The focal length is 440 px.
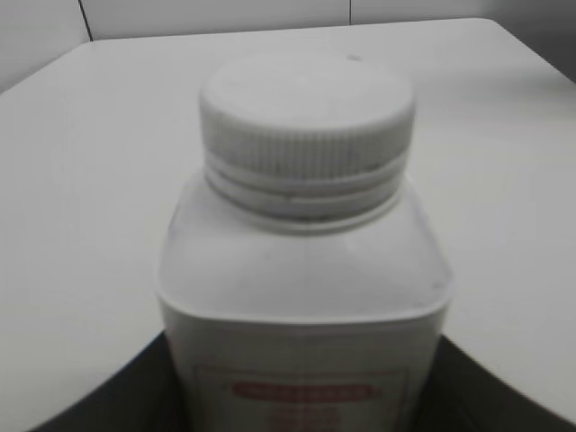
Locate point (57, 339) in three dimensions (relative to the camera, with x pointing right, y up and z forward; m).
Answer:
(-0.097, -0.058, 0.188)

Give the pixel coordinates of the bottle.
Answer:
(301,289)

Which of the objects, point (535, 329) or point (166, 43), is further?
point (166, 43)

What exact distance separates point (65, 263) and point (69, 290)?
0.073ft

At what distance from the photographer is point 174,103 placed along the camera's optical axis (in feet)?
1.34

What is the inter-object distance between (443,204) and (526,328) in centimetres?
9.3

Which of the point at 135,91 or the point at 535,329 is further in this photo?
the point at 135,91

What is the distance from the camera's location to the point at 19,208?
0.889ft

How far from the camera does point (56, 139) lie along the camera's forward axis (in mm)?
355

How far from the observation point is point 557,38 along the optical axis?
60.2 centimetres

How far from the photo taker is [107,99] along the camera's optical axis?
42.3cm

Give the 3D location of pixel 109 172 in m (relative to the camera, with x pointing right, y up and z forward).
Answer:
(-0.125, 0.020, 0.312)

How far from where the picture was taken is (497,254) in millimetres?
225

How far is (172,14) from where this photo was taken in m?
0.60

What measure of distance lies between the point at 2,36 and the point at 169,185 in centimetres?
34.4

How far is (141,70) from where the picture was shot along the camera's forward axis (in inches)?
19.11

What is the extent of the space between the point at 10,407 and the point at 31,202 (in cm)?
14.9

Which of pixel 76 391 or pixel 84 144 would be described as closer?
pixel 76 391
